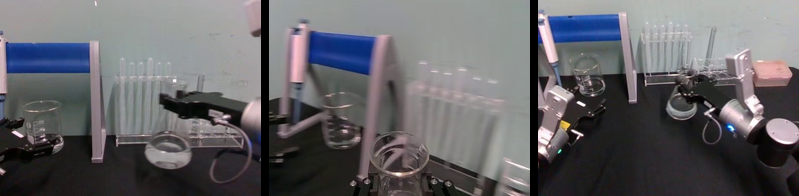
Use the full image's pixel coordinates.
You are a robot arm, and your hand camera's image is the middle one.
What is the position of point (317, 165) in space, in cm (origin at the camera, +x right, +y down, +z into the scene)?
(-17.7, 14.8, 43.3)

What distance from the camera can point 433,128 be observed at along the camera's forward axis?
455mm

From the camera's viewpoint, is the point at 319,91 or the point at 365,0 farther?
the point at 319,91

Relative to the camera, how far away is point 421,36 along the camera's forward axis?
0.406 m

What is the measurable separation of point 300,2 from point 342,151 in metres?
0.429

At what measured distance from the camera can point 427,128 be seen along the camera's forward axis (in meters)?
0.465

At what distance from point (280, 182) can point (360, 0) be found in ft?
1.366

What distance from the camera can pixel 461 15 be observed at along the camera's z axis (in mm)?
354

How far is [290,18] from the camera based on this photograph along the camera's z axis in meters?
0.612

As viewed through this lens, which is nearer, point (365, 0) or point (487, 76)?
point (487, 76)

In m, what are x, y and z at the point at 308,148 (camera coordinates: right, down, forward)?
(-0.222, 0.123, 0.487)

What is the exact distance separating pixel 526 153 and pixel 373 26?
394 millimetres

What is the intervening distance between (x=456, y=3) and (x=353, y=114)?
410mm

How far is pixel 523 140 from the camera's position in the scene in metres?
0.366

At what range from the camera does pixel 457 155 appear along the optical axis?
447 millimetres

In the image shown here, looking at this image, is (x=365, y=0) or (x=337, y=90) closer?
(x=365, y=0)

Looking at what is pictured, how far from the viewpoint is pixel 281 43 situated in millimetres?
683
